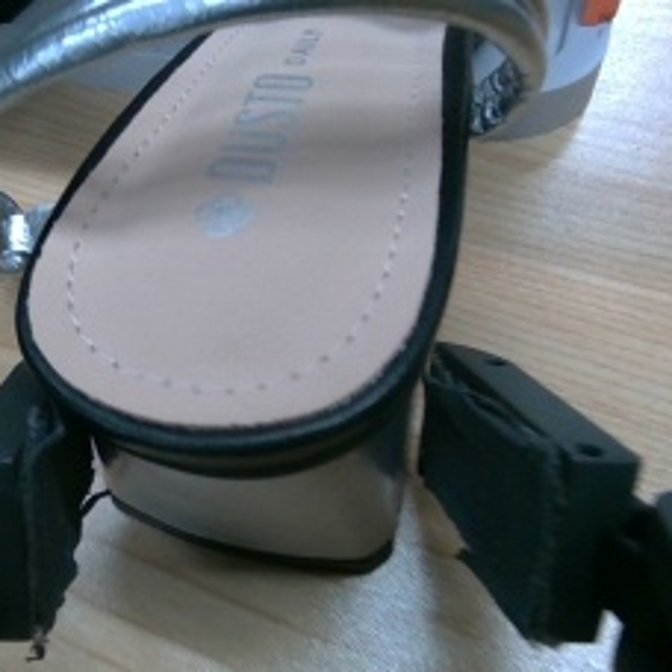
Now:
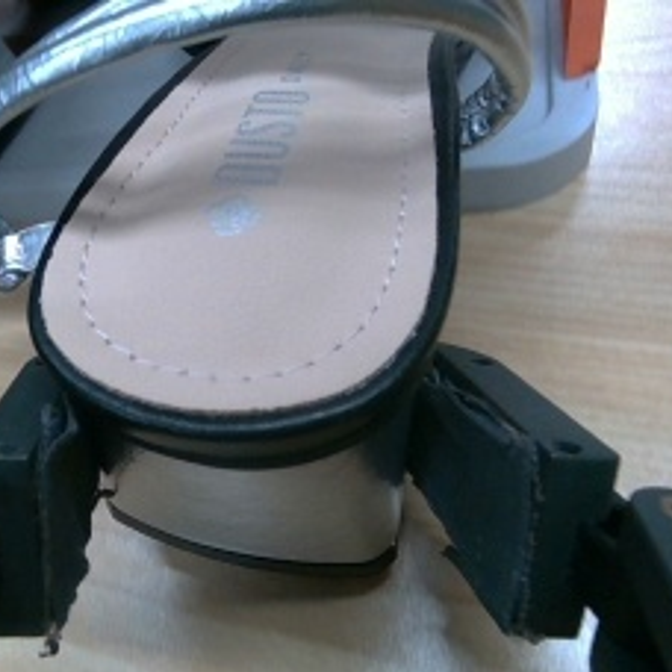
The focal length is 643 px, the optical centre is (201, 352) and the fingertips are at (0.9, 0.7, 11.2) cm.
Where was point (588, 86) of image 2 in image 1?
[600, 35]
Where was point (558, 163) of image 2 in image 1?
[556, 102]
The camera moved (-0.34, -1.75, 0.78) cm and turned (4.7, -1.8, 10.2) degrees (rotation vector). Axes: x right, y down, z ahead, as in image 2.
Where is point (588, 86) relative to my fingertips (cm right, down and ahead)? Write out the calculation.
In image 1: (600, 35)
Lens distortion: small
Without the rotation = (600, 35) rotated by (-4.7, 1.8, -10.2) degrees = (555, 28)
Disparity in y = 28 − 86 = -58 px
Pixels from centre = 28 − 352 = -324 px
Depth = (focal length × move down − pixels from centre × move ahead) / disparity = (643 × (-1.75) − (-324) × 0.78) / (-58) = (-1125.25 − (-252.72)) / (-58) = -872.53 / (-58) = 15.0 cm
Right of the camera = (x − centre x) × depth / focal length = (588 − 201) × 15.0 / 643 = 9.0 cm
Down from the camera = (y − centre y) × depth / focal length = (86 − 352) × 15.0 / 643 = -6.2 cm
From the fingertips = (right, down, depth) − fingertips = (9.0, -6.2, 15.0) − (0.9, 0.7, 11.2) = (8.1, -6.9, 3.8) cm
Between the fingers? no
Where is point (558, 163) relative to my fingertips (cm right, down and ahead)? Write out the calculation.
In image 1: (556, 102)
Lens distortion: small
Without the rotation = (556, 102) rotated by (-4.7, 1.8, -10.2) degrees = (526, 98)
Disparity in y = 98 − 163 = -65 px
Pixels from centre = 98 − 352 = -254 px
Depth = (focal length × move down − pixels from centre × move ahead) / disparity = (643 × (-1.75) − (-254) × 0.78) / (-65) = (-1125.25 − (-198.12)) / (-65) = -927.13 / (-65) = 14.3 cm
Right of the camera = (x − centre x) × depth / focal length = (558 − 201) × 14.3 / 643 = 7.9 cm
Down from the camera = (y − centre y) × depth / focal length = (163 − 352) × 14.3 / 643 = -4.2 cm
From the fingertips = (right, down, depth) − fingertips = (7.9, -4.2, 14.3) − (0.9, 0.7, 11.2) = (7.0, -4.9, 3.1) cm
Between the fingers? no
